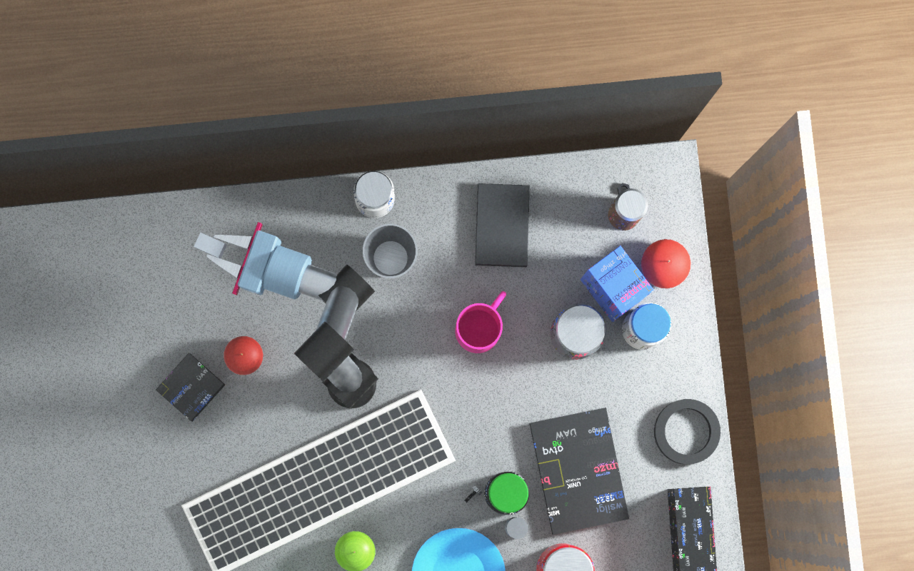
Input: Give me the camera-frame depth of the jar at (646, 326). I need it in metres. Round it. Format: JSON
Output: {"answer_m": 3.5}
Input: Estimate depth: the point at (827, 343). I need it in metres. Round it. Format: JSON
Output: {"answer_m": 3.5}
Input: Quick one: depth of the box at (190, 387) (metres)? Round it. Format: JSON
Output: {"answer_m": 3.6}
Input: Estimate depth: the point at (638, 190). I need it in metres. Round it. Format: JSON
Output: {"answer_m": 3.6}
